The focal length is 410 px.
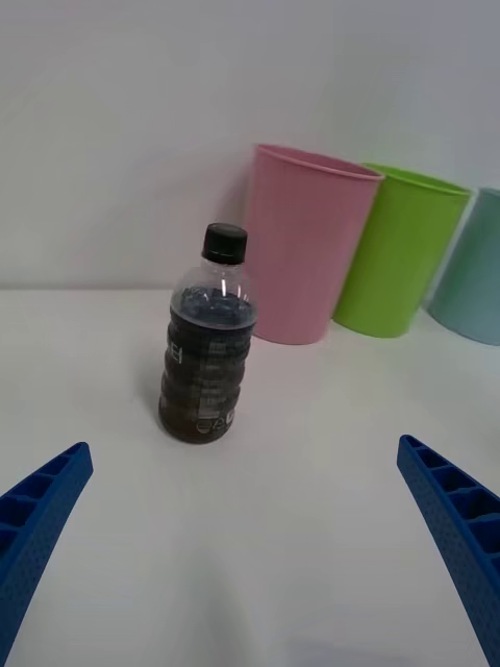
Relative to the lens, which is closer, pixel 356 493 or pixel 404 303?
pixel 356 493

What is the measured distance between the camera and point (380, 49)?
0.549 m

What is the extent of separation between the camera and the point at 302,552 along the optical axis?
0.927 feet

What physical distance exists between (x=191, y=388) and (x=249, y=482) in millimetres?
89

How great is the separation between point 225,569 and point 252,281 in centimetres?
33.4

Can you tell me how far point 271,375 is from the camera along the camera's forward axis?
0.469m

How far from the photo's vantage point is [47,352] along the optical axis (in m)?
0.425

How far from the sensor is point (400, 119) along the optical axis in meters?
0.609

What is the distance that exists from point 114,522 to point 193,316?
0.151 metres

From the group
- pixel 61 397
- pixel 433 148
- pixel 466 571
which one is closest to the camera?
pixel 466 571

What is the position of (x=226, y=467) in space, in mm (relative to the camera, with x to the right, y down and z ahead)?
(-18, 108, 336)

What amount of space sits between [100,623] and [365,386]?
35.8 centimetres

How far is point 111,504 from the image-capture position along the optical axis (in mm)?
287

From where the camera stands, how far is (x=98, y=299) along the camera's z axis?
54.6 cm

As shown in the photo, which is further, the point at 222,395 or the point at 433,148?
the point at 433,148

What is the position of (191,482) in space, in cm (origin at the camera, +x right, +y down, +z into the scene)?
(-4.4, 11.3, 31.7)

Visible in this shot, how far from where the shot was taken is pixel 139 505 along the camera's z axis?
291 millimetres

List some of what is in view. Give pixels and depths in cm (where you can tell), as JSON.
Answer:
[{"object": "light blue bin", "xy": [469, 271], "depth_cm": 65.6}, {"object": "pink bin", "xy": [306, 246], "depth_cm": 47.2}, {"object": "lime green bin", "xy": [402, 252], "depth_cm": 55.0}, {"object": "small clear PET bottle", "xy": [207, 339]}]
